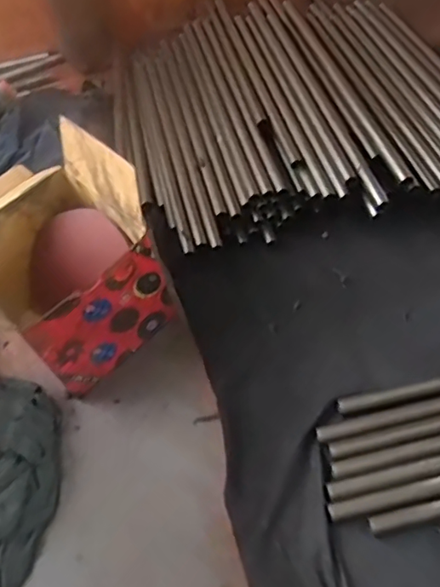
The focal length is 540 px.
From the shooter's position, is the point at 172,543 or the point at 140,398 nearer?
the point at 172,543

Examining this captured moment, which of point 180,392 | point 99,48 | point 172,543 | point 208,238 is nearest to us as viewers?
point 172,543

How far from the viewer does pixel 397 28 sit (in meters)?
0.697

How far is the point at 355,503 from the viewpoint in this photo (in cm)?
40.6

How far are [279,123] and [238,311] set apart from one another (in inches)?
8.59

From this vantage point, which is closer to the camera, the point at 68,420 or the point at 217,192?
the point at 68,420

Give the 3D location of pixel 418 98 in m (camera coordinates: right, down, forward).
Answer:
(0.225, -0.221, 0.614)

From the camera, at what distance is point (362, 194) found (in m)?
0.516

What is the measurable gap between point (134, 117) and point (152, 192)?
4.83 inches

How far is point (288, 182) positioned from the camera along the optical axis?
0.561m

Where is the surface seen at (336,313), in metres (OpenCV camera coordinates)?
(0.110, 0.019, 0.513)

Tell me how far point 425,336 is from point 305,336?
10.8cm

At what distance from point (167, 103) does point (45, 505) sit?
470 millimetres

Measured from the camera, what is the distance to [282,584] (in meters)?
0.391

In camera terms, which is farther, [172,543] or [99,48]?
[99,48]

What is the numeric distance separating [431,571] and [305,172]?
1.186 ft

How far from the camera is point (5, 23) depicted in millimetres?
786

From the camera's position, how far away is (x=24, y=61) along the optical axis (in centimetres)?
81.6

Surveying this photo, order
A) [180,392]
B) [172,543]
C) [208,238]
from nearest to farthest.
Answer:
[172,543] → [180,392] → [208,238]

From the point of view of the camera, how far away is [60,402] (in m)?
0.496

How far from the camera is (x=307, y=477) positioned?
0.424 metres

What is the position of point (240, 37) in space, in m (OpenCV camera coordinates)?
(0.026, -0.323, 0.679)

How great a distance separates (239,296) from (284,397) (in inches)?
4.33
